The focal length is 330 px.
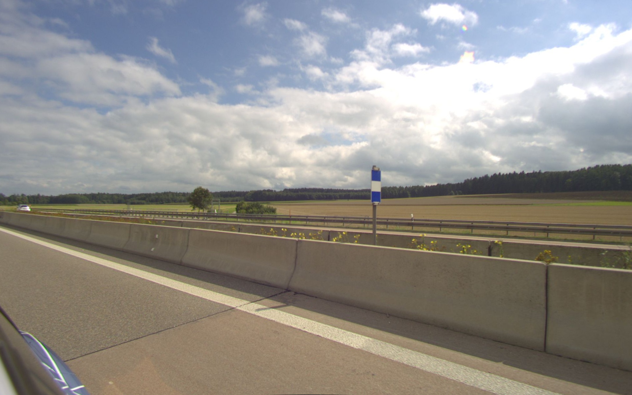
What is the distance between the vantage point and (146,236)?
29.9ft

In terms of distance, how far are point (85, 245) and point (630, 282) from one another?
46.0 feet

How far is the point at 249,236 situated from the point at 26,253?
274 inches

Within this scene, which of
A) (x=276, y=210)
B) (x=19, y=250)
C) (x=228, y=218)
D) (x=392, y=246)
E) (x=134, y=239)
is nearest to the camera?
(x=392, y=246)

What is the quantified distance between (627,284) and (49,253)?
1273 cm

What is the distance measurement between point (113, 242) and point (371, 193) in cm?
917

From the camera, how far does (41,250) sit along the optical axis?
10605 millimetres

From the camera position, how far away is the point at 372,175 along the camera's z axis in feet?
18.0

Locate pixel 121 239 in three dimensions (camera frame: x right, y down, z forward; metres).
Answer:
(-5.95, 1.32, 10.34)

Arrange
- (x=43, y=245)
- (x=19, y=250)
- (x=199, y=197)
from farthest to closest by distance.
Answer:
(x=199, y=197) → (x=43, y=245) → (x=19, y=250)

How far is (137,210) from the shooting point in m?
55.3

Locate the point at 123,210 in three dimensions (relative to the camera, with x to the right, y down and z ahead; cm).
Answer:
(-3388, 246, 5932)

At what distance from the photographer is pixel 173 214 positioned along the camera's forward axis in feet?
148

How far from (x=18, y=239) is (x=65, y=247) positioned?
5.12m

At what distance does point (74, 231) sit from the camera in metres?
13.5

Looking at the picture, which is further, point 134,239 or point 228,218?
point 228,218

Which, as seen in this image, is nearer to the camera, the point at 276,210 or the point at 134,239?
the point at 134,239

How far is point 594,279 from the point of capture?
3.10m

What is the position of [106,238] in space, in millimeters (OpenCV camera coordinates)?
(-6927, 1379, 11138)

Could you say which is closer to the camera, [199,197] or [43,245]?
[43,245]

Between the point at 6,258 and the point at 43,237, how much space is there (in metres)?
6.94

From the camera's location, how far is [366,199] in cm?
547

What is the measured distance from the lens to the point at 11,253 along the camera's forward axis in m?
9.99
